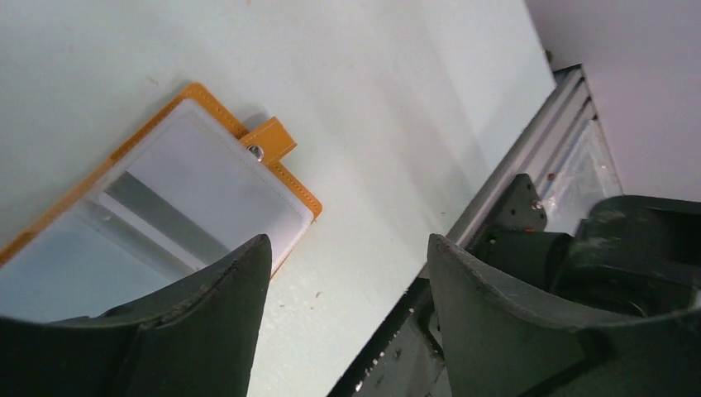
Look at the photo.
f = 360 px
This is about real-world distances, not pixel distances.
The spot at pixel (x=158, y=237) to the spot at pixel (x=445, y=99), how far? Around 249 mm.
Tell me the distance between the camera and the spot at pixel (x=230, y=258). Around 113 mm.
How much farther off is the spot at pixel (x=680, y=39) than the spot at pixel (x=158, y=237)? Around 219 mm.
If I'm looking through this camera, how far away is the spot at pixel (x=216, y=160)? Around 184 mm.
